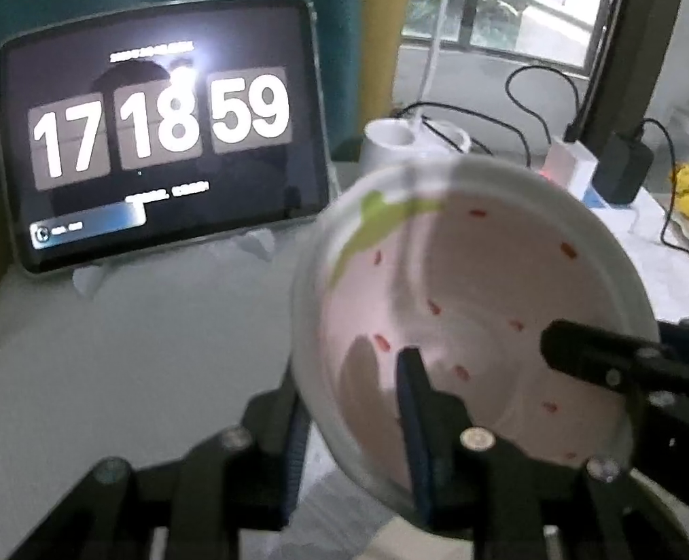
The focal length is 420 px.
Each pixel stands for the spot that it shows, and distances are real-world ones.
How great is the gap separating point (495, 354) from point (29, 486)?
250 mm

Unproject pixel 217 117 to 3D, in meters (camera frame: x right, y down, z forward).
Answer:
(-0.091, -0.115, 0.271)

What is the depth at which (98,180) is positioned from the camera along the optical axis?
0.248m

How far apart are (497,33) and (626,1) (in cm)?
163.6

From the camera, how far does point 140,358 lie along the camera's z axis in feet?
0.756

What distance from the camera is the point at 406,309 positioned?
0.532 ft

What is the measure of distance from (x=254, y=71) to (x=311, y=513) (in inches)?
11.23

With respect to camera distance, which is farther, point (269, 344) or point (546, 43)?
point (546, 43)

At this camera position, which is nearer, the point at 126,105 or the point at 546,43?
the point at 126,105

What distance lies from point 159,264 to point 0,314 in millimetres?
138

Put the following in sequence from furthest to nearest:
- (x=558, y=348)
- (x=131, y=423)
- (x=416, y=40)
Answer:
1. (x=416, y=40)
2. (x=131, y=423)
3. (x=558, y=348)

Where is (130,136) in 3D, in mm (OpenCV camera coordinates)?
(-149, -97, 249)

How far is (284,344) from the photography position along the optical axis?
251 millimetres

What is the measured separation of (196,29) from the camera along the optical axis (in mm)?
245

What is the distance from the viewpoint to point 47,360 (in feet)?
0.709

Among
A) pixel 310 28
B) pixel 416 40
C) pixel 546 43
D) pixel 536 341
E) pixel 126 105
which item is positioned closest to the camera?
pixel 536 341

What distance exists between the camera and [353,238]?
0.442 feet

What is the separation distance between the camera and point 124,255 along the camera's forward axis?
27.1cm

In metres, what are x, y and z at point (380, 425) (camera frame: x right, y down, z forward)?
(0.012, 0.052, 0.141)

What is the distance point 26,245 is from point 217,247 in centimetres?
14.9

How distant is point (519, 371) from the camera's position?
0.154m

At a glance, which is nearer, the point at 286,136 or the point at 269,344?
the point at 269,344

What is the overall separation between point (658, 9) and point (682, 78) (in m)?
2.087
